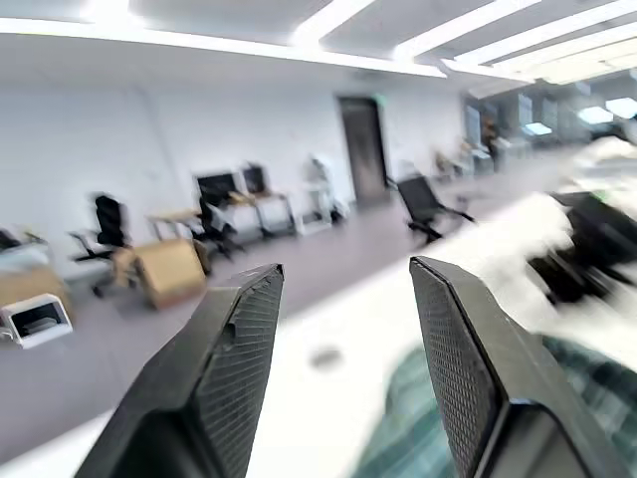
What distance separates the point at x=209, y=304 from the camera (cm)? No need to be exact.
It's about 7cm away.
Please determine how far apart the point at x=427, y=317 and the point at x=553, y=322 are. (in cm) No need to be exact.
Just about 40cm.
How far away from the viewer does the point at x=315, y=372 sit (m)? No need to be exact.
Roughly 0.41m from the viewpoint.
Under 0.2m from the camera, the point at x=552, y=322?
Nope
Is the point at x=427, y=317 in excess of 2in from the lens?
Yep
